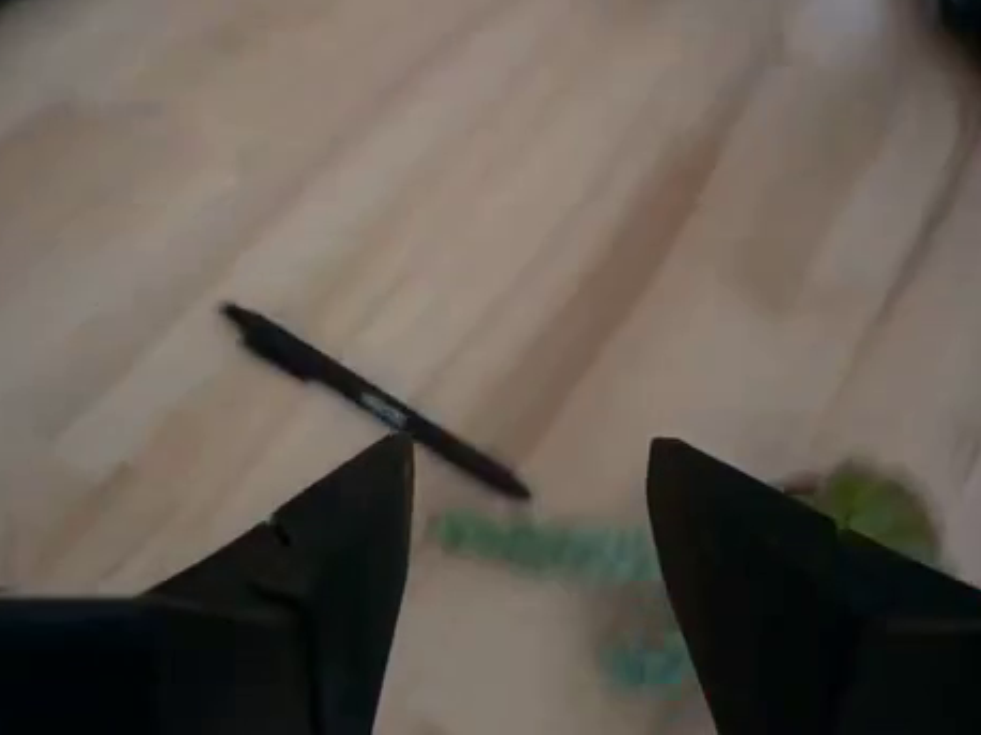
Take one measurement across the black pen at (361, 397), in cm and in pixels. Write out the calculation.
Real span ≈ 14.0 cm
Endpoints: (223, 312), (524, 498)
Apparent span = sqrt((524 - 223)^2 + (498 - 312)^2) = 354 px
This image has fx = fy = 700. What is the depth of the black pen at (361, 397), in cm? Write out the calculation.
Distance = focal length * real span / apparent span = 700 * 14.0 / 354 = 27.7 cm
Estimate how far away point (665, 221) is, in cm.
33.6
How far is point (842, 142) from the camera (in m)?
0.38
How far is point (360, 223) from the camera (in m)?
0.29
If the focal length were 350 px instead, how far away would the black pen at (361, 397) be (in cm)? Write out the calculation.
Distance = focal length * real span / apparent span = 350 * 14.0 / 354 = 13.8 cm
